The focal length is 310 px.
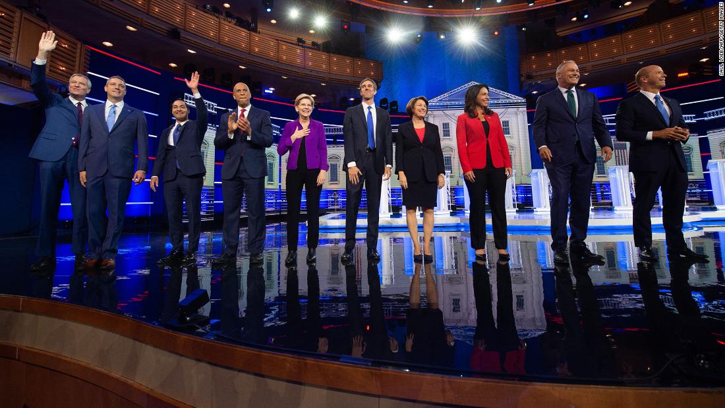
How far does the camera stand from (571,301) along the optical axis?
143cm

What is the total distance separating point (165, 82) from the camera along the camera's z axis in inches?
329

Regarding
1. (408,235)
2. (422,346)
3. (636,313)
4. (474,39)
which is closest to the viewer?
(422,346)

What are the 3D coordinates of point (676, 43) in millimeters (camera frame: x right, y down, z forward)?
(9833, -5015, 9758)

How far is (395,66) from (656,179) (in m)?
12.5

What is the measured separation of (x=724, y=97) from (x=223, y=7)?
1713 cm

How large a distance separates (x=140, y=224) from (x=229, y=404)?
8.14 m

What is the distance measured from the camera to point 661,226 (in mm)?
4715

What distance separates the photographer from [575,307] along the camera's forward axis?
1.34 metres

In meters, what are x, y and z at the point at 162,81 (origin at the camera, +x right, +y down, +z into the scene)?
(-5.33, -3.27, 8.30)

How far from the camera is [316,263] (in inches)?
103

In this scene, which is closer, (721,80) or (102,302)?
(102,302)

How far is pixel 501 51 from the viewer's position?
13117 mm

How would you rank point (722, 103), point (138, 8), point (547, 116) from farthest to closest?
1. point (722, 103)
2. point (138, 8)
3. point (547, 116)

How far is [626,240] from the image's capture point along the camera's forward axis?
355 cm

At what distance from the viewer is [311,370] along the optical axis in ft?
2.96

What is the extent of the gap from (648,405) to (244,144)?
8.86 feet

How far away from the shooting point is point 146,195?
25.4 ft

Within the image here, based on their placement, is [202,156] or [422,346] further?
[202,156]

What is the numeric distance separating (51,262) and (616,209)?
9.47 metres

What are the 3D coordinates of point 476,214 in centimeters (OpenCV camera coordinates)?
(93, 9, 254)

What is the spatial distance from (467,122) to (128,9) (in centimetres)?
906

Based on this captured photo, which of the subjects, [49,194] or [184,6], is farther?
[184,6]
